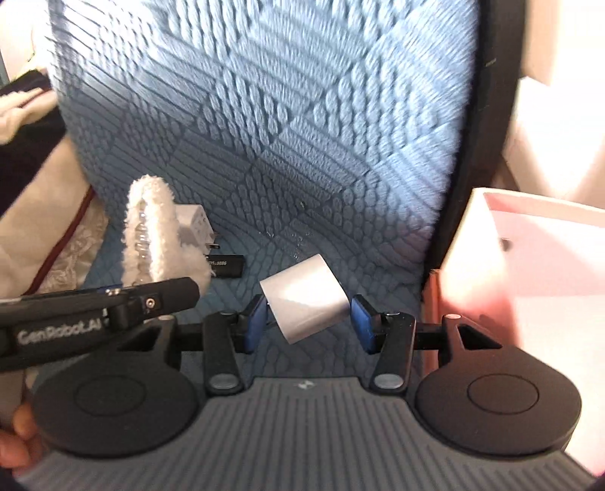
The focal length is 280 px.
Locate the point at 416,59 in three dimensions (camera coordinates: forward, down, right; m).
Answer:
(0.117, -0.089, 0.057)

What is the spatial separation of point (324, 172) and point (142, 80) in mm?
160

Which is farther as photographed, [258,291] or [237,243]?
[237,243]

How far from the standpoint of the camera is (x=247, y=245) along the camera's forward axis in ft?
0.867

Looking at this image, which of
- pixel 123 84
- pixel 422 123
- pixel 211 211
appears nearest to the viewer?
pixel 422 123

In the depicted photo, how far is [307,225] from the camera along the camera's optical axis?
0.240 metres

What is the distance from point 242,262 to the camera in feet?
0.822

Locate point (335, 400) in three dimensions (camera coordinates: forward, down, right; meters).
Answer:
(0.050, 0.036, 0.006)

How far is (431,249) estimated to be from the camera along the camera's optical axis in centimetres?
20.2

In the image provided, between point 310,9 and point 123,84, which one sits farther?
point 123,84

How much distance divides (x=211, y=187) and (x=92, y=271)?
18.9cm

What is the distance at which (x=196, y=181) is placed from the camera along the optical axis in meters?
0.230

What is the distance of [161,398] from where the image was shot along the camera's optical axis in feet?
0.147

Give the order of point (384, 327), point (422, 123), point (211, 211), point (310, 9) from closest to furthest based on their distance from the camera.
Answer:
point (384, 327)
point (310, 9)
point (422, 123)
point (211, 211)

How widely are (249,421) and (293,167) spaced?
0.175m

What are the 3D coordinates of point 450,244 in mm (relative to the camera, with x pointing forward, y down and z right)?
(176, 11, 100)

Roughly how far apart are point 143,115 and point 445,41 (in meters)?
0.221

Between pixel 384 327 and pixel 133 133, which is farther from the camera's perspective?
pixel 133 133

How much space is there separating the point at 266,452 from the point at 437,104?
0.163m

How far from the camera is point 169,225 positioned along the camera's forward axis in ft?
0.469

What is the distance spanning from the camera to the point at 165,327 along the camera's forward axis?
76 millimetres

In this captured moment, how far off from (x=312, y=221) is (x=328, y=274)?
0.315 ft

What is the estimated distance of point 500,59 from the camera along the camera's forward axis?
0.094m
